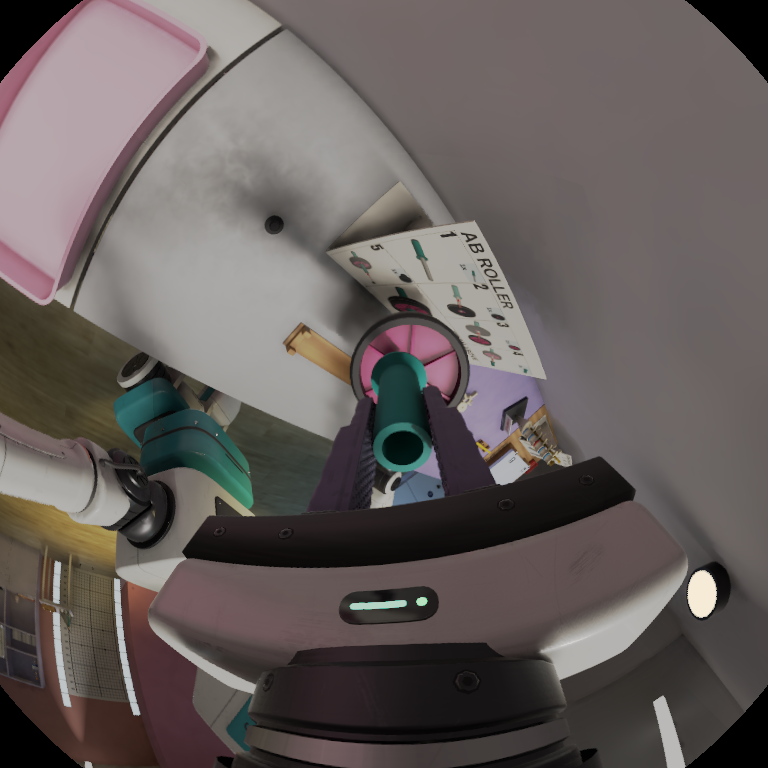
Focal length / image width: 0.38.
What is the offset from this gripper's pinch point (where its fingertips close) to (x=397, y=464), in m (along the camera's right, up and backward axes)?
(-0.004, -0.029, 0.047)

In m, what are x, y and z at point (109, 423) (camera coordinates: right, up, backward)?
(-1.685, -0.243, -1.237)

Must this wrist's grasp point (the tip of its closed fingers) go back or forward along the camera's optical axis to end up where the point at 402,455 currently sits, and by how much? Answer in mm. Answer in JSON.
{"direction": "back", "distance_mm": 38}

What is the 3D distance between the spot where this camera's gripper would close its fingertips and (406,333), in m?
0.228

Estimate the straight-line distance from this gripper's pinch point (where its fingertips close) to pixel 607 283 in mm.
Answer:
312

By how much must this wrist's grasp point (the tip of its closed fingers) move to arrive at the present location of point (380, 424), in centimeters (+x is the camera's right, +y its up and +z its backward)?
(-1.4, -0.5, 4.9)

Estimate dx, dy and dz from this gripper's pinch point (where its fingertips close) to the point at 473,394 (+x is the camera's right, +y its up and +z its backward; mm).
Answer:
(286, -18, -741)

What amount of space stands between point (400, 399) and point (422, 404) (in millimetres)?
18

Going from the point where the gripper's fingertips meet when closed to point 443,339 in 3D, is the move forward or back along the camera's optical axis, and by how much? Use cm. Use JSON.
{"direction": "forward", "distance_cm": 21.0}

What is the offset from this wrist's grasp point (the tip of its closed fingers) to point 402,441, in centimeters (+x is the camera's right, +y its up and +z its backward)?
(0.0, -2.0, 2.3)

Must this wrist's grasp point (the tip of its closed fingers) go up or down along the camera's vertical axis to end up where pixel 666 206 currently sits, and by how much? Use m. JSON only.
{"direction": "up", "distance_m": 0.155}

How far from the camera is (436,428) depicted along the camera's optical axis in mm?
138

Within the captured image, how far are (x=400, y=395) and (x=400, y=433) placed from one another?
28mm

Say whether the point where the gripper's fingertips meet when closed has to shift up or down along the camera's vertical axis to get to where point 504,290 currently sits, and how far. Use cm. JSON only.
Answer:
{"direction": "up", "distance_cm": 14.6}

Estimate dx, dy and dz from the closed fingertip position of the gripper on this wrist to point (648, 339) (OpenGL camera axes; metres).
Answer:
(0.329, 0.074, -0.060)

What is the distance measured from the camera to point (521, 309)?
2.157 feet

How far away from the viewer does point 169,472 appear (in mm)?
368

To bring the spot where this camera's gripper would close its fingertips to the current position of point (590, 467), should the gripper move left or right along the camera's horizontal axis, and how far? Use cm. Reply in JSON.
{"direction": "right", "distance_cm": 4.7}

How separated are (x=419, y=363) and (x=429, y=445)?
11.1 cm

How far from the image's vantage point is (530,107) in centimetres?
15.5
